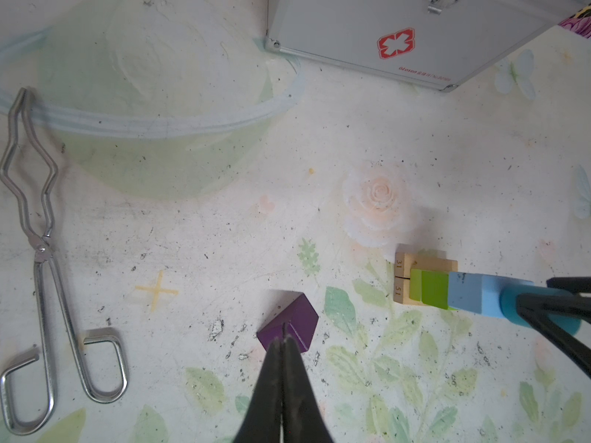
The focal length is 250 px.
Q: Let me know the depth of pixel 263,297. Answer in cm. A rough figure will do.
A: Approximately 24 cm.
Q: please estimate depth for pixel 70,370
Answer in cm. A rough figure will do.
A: Approximately 18 cm.
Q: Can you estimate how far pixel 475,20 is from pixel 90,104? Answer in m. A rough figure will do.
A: Approximately 0.35 m.
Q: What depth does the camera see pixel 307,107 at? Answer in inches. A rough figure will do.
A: Approximately 11 in.
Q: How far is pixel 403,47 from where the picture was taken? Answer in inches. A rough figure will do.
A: Approximately 10 in.
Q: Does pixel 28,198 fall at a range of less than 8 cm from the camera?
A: No.
